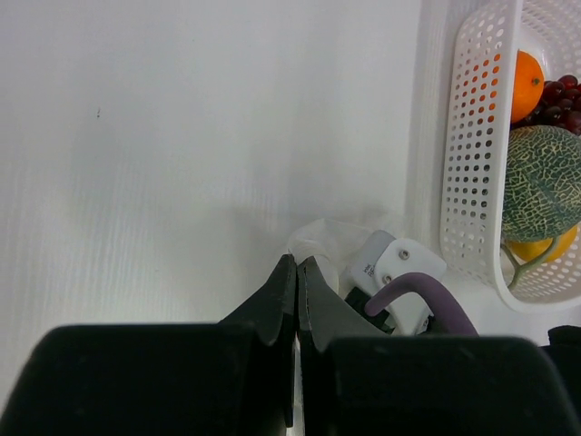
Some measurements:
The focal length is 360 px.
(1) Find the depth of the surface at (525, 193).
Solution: Approximately 0.322 meters.
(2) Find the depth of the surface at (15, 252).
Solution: Approximately 0.224 meters.
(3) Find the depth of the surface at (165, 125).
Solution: Approximately 0.260 meters.
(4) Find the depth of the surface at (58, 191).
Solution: Approximately 0.232 meters.
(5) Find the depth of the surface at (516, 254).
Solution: Approximately 0.431 meters.
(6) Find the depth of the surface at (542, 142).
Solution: Approximately 0.324 meters.
